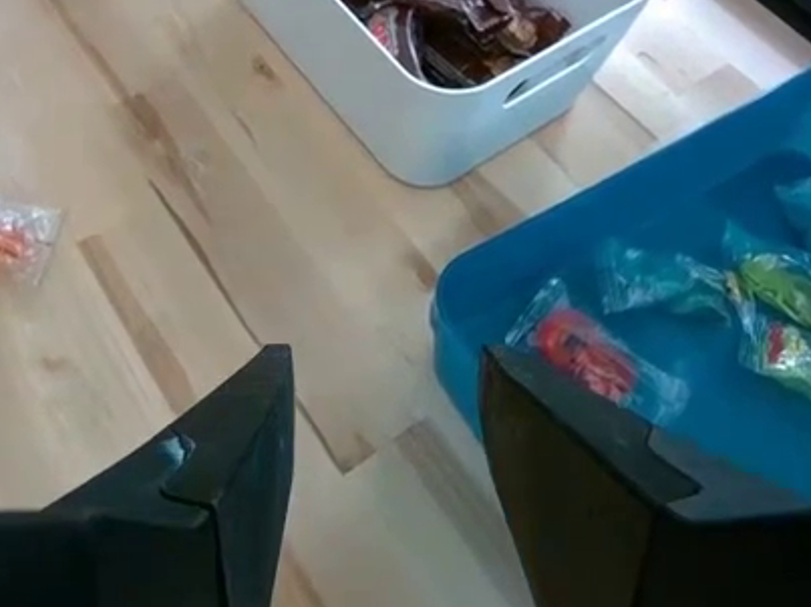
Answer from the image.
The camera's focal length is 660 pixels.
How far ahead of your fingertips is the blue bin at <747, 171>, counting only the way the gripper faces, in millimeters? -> 226 mm
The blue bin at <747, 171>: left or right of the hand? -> right
